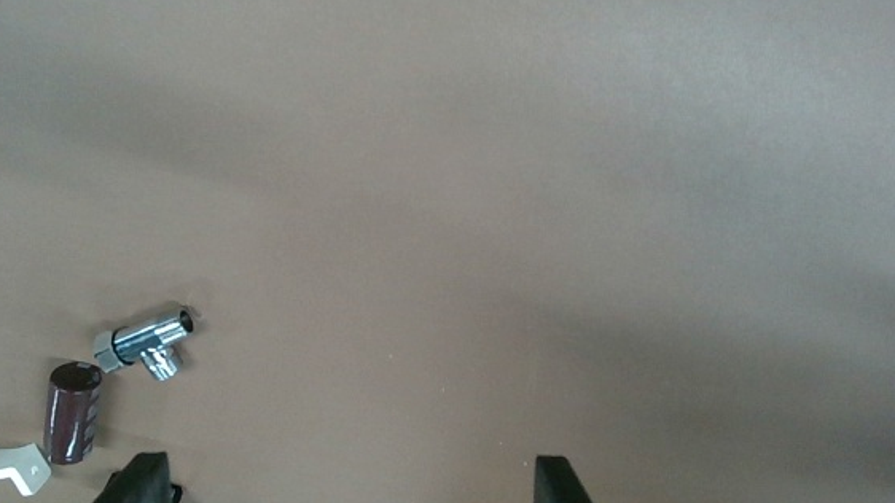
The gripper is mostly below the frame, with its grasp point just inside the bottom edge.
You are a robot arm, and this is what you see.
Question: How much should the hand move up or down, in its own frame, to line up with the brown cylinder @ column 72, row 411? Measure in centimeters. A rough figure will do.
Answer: You'd move 5 centimeters down.

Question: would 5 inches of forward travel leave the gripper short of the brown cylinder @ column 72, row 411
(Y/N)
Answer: Y

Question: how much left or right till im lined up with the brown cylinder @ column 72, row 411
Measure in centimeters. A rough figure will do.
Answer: Should be 19 centimeters to the left.

